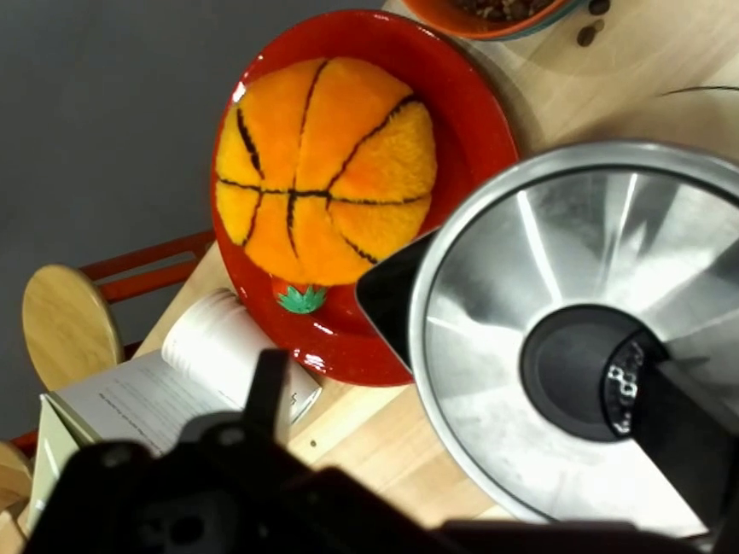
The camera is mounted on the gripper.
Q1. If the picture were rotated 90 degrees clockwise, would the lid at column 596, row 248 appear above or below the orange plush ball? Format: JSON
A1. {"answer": "below"}

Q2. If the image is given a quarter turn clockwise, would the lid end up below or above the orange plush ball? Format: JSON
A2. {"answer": "below"}

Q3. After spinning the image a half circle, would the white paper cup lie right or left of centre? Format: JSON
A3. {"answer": "right"}

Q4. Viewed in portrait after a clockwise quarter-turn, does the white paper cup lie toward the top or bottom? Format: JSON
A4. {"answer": "top"}

